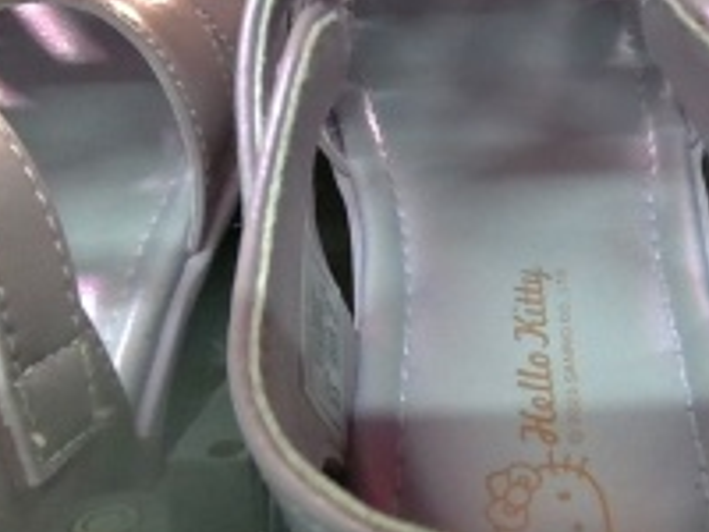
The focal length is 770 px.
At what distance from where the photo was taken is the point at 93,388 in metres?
0.090

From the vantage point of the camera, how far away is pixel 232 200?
0.134 meters

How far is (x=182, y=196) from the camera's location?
13.9 cm

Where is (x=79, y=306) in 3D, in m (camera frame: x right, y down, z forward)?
(-0.030, 0.005, 0.090)

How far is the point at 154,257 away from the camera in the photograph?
133 mm

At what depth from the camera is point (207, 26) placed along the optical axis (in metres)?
0.138

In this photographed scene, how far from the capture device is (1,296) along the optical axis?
8.0cm

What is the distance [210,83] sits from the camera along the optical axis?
13.3cm

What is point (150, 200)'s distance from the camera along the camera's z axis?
141mm

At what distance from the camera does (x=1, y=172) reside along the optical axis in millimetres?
84
